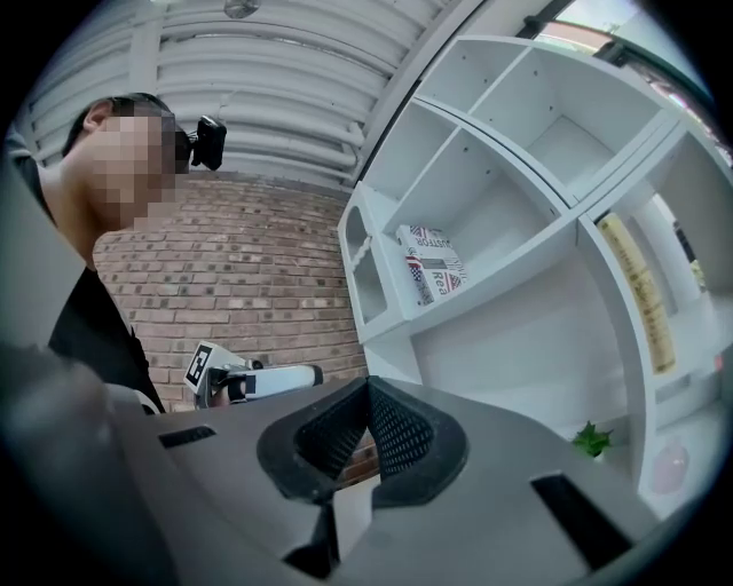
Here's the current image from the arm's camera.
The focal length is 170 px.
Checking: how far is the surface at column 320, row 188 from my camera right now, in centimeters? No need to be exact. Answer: I'd say 125 centimetres.
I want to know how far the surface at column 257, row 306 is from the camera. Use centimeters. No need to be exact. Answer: Maybe 67 centimetres.
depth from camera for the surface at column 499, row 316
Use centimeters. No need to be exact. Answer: It's roughly 47 centimetres from the lens.
